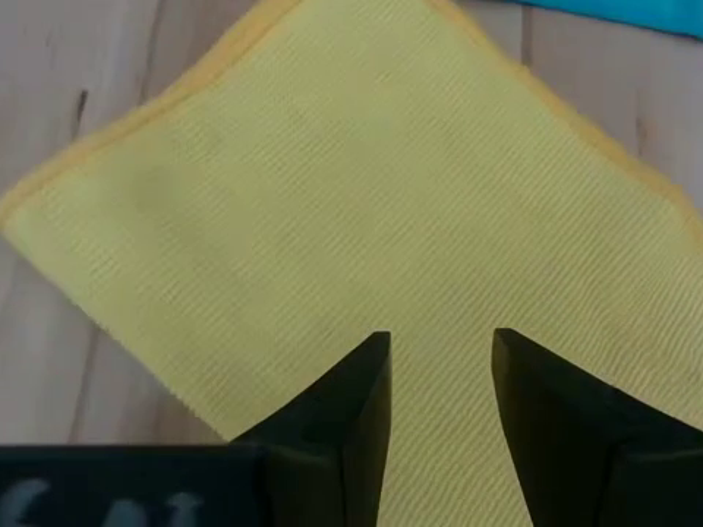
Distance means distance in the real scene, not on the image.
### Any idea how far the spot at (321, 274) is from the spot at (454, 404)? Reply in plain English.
The 3D distance between the spot at (321, 274) and the spot at (454, 404) comes to 5.4 centimetres.

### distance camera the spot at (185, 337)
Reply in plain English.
The camera sees the spot at (185, 337) at a depth of 13.5 centimetres.

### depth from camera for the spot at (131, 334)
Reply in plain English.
Looking through the camera, the spot at (131, 334) is about 13.5 centimetres away.

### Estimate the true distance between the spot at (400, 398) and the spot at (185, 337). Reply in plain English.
The estimated distance from the spot at (185, 337) to the spot at (400, 398) is 6.2 centimetres.

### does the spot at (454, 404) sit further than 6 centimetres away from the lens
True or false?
true

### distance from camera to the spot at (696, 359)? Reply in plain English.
The depth of the spot at (696, 359) is 14.2 centimetres.

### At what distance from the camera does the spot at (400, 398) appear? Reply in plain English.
The spot at (400, 398) is at a depth of 13.4 centimetres.

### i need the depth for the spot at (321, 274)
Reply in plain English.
From the lens, the spot at (321, 274) is about 14.1 centimetres away.

